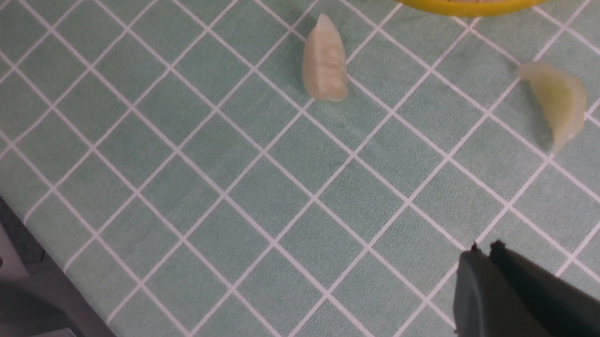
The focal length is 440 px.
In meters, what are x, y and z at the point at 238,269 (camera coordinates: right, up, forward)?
(-0.041, -0.068, 0.298)

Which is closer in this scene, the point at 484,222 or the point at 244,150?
the point at 484,222

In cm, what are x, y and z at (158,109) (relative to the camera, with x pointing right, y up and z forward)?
(-10.3, 4.3, 32.9)

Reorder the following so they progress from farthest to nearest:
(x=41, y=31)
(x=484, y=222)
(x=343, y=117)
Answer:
(x=41, y=31) → (x=343, y=117) → (x=484, y=222)

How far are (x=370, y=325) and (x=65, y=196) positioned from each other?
9.11 inches

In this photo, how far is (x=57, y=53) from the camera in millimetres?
349

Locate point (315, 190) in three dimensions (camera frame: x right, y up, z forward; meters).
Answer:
(0.011, -0.015, 0.303)

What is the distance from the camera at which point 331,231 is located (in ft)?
0.97

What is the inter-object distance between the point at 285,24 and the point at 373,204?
14.6 cm

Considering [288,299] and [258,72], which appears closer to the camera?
[288,299]

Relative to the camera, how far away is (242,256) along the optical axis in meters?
0.30

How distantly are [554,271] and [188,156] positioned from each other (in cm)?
25.3

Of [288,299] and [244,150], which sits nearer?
[288,299]

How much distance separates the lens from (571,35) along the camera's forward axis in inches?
11.90

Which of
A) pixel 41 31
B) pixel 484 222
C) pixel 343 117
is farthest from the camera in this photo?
pixel 41 31

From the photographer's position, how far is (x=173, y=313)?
0.30 meters

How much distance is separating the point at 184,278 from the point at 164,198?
0.191ft

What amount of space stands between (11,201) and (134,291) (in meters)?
0.12

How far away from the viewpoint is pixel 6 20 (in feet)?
1.18

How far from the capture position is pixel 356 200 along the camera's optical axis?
298 millimetres

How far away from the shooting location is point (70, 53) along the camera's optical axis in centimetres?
34.7

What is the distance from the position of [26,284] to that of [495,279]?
578mm

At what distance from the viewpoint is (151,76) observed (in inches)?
13.17
